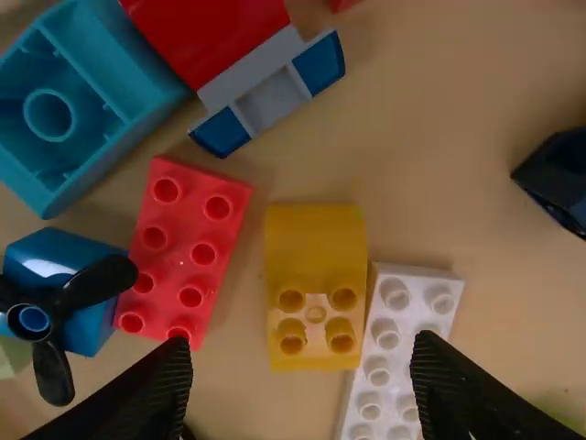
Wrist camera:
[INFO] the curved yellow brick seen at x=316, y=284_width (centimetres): 3.2
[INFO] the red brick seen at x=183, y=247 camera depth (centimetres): 11.8
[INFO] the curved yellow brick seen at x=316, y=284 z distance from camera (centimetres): 11.3
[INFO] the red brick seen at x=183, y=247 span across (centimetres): 3.2
